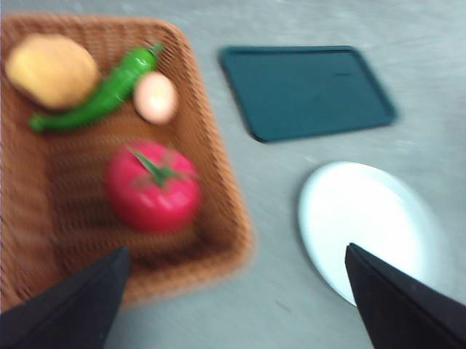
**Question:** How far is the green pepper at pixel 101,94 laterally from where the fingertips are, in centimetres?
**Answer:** 14.7 centimetres left

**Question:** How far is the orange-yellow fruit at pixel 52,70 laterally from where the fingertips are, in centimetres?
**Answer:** 16.9 centimetres left

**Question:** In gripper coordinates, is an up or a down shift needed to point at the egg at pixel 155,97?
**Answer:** up

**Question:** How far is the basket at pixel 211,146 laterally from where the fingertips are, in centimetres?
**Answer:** 2.8 centimetres left

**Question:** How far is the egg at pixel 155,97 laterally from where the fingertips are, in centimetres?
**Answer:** 9.1 centimetres left

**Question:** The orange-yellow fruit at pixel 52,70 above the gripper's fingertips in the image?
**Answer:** yes

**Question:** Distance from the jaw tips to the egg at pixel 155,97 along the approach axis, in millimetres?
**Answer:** 260 millimetres

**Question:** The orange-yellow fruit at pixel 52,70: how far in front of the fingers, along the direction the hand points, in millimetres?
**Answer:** 209 millimetres

